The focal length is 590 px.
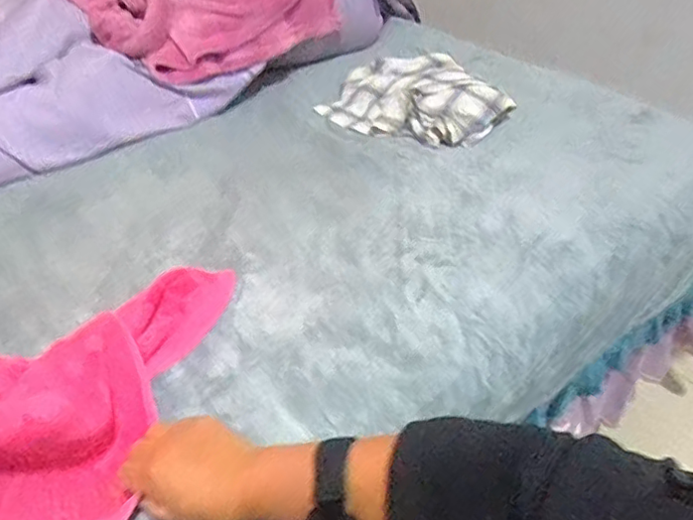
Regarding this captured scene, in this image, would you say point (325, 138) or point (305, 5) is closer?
point (325, 138)

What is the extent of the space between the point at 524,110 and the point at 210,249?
0.56 m

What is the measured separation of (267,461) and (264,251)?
13.32 inches

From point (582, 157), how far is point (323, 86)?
1.543 feet

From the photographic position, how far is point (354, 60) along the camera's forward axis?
3.637ft

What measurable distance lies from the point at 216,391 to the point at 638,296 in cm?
52.4

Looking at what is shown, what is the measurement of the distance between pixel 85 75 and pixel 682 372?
3.897ft

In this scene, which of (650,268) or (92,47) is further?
(92,47)

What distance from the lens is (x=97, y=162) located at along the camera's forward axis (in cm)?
92.3

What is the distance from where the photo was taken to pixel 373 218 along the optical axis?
76.4 centimetres

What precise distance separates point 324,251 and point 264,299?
0.10 m

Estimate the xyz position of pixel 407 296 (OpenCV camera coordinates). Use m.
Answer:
(0.067, 0.040, 0.653)

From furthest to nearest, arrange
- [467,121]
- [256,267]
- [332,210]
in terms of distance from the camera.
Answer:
[467,121]
[332,210]
[256,267]

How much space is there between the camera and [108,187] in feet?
2.81

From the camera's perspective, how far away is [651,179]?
2.535 ft

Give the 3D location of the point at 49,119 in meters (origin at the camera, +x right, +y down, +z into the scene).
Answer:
(-0.457, -0.216, 0.910)

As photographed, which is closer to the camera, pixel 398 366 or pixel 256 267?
pixel 398 366

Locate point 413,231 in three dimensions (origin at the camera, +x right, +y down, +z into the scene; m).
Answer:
(0.084, -0.035, 0.741)

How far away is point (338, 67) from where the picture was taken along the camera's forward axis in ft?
3.60

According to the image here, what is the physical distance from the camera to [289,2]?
103.3 centimetres

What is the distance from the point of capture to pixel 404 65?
1.03 meters

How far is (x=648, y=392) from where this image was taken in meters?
1.18

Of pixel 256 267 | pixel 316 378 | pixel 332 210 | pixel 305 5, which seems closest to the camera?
pixel 316 378
